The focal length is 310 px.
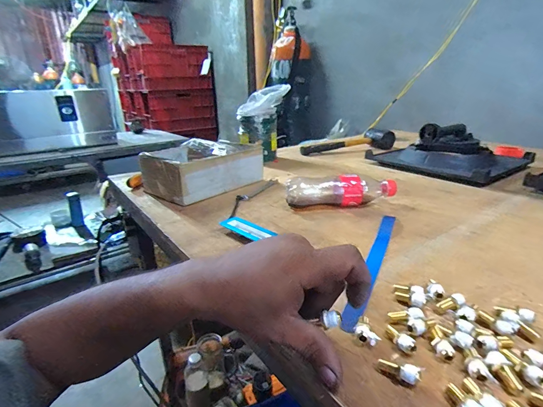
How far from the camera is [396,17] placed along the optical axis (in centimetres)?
143.0

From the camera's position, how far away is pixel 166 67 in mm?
2101

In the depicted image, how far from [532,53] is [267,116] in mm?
967

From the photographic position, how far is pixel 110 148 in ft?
5.103

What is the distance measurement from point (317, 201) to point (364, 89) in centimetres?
120.4

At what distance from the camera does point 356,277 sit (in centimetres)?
22.0

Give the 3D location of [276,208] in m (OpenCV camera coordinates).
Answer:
(0.009, 0.009, 0.561)

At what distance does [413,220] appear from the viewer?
0.495 metres

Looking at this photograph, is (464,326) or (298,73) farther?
(298,73)

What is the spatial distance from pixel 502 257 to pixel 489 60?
109.8 centimetres

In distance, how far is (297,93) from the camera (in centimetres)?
163.5

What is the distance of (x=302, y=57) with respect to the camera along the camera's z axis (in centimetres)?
156.2

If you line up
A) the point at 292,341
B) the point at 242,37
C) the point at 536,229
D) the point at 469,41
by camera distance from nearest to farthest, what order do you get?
the point at 292,341
the point at 536,229
the point at 469,41
the point at 242,37

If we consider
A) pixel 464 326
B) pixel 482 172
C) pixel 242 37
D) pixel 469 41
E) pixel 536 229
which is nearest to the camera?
pixel 464 326

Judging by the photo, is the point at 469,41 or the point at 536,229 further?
the point at 469,41

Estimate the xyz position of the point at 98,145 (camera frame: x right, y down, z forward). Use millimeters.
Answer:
(-849, -286, 1548)

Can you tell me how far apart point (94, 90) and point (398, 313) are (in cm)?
161.8

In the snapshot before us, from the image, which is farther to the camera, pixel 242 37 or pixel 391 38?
pixel 242 37

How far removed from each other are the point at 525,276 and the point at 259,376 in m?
0.661

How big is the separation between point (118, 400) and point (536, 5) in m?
1.943

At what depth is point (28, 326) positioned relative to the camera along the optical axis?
309 millimetres

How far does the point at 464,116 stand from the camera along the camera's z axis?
4.264 feet

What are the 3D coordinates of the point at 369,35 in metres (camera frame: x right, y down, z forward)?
(0.469, -0.806, 1.506)
